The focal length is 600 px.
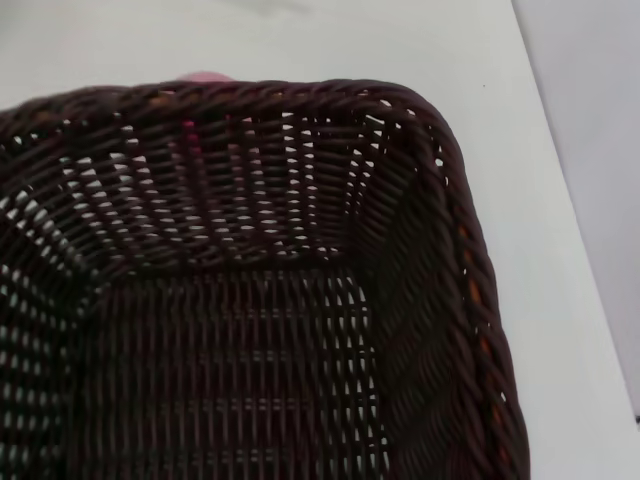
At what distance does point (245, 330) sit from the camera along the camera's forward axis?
349 millimetres

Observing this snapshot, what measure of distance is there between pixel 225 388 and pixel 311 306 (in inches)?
2.73

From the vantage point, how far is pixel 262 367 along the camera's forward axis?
1.116 ft

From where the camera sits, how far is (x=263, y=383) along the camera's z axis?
0.34m

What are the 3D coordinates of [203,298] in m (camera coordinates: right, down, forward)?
(-0.073, 0.034, 0.357)

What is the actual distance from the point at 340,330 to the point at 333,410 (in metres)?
0.05

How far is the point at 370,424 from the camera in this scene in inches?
13.12

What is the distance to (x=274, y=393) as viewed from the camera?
0.33 meters

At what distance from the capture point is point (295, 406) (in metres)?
0.33

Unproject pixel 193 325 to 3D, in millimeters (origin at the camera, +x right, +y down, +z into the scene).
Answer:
(-76, 48, 347)

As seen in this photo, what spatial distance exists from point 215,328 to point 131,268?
0.06 meters

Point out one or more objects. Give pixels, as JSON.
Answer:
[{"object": "peach", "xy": [206, 77]}]

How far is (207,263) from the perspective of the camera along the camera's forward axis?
0.36m

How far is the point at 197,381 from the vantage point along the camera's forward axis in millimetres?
332

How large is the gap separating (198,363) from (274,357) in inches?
1.66
